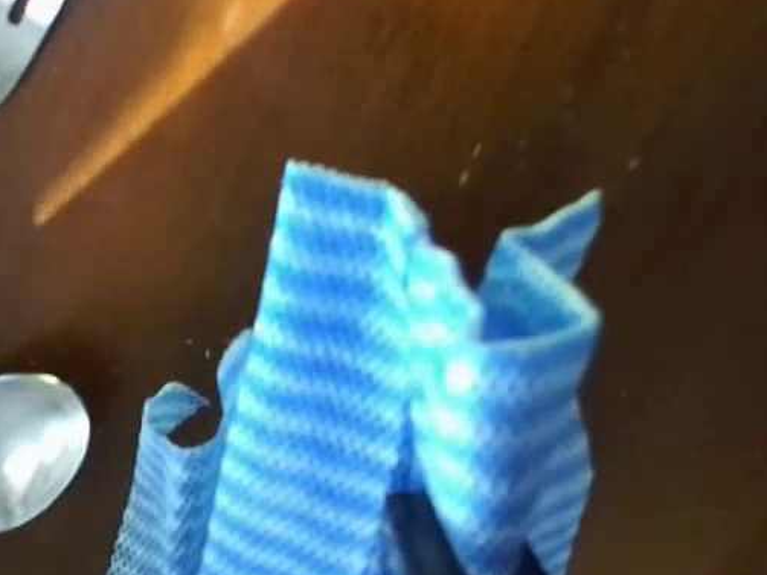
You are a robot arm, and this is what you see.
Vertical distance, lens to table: 22.7 cm
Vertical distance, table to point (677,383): 0.0 cm
